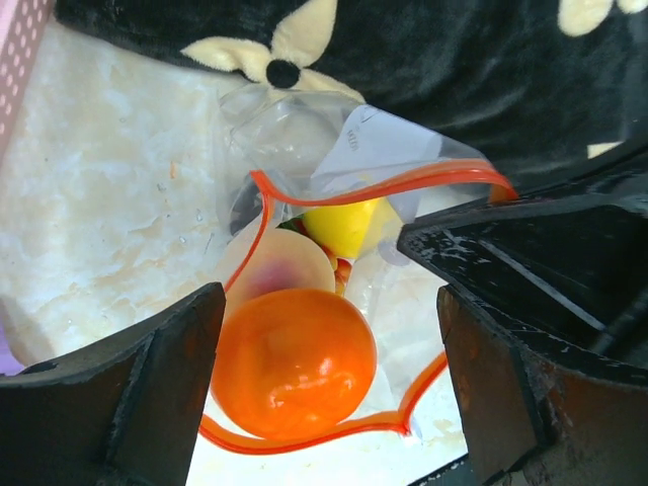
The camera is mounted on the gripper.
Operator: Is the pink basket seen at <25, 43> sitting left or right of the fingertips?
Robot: Left.
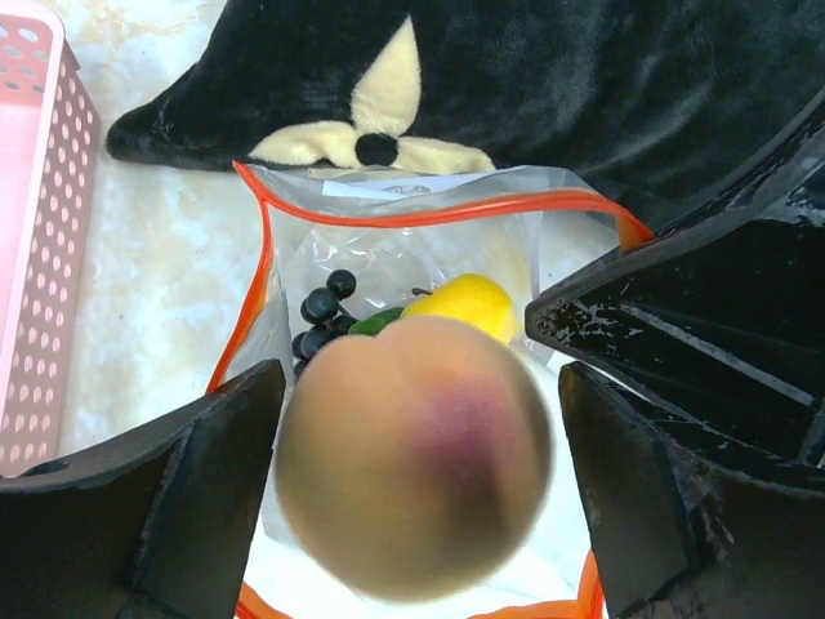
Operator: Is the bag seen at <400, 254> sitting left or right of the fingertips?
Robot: Left.
